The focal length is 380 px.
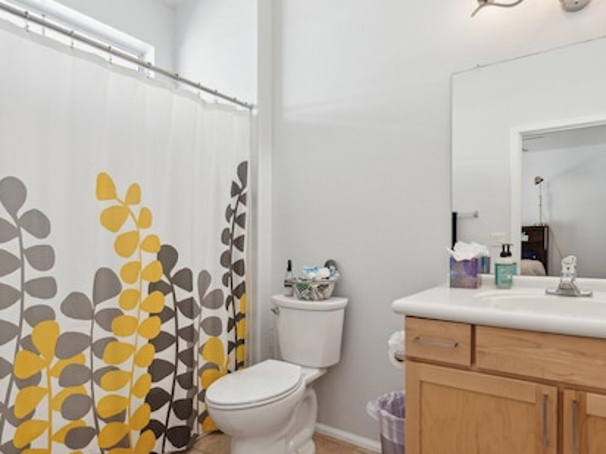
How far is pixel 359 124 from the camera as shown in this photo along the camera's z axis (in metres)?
2.00

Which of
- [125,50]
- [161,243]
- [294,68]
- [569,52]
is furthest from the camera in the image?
[125,50]

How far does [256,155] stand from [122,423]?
59.9 inches

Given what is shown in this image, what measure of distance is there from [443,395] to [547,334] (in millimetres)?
365

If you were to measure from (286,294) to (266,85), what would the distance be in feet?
4.05

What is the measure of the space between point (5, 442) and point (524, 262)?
2067mm

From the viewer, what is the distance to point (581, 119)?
142 centimetres

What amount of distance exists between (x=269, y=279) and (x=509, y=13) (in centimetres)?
177

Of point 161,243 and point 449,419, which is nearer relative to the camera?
point 449,419

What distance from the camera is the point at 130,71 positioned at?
70.9 inches

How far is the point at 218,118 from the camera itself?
2129 mm

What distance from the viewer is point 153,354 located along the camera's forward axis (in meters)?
1.83

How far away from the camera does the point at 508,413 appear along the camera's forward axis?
1.00 meters

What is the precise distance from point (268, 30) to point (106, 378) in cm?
205

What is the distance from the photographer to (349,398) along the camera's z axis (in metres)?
1.94

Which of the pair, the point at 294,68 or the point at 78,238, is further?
the point at 294,68

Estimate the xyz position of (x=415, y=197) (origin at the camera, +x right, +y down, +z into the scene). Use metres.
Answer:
(0.54, -0.14, 1.79)

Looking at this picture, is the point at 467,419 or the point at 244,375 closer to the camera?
the point at 467,419

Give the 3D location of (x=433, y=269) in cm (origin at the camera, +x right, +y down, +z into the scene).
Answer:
(61, 20, 171)

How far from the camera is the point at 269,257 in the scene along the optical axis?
232cm

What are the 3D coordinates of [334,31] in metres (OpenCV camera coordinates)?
(0.18, -1.04, 2.13)

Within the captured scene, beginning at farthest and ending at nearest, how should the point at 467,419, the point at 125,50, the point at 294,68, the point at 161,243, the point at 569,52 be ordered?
the point at 125,50, the point at 294,68, the point at 161,243, the point at 569,52, the point at 467,419

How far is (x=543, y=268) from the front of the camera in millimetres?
1473
